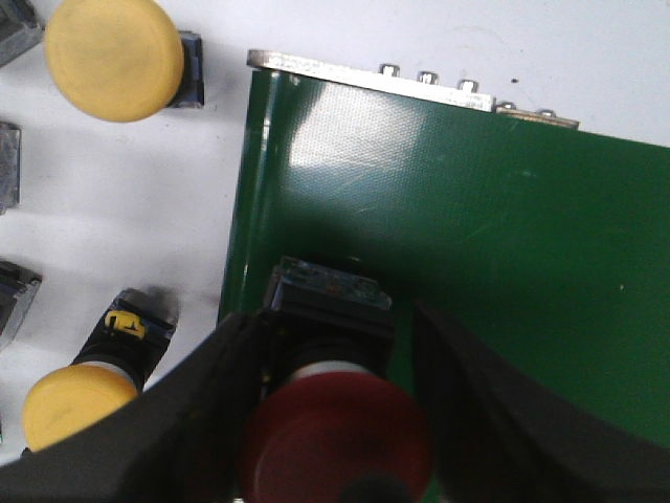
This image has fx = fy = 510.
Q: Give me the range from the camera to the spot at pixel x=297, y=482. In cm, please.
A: About 9.4 cm.
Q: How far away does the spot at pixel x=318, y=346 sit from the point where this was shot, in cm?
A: About 12.4 cm.
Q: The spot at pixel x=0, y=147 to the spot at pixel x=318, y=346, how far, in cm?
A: About 16.2 cm.
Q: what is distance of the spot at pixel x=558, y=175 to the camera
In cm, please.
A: About 17.9 cm.
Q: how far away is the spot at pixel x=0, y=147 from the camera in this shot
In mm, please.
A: About 204 mm.
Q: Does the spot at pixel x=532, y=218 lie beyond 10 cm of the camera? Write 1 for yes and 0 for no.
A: 1
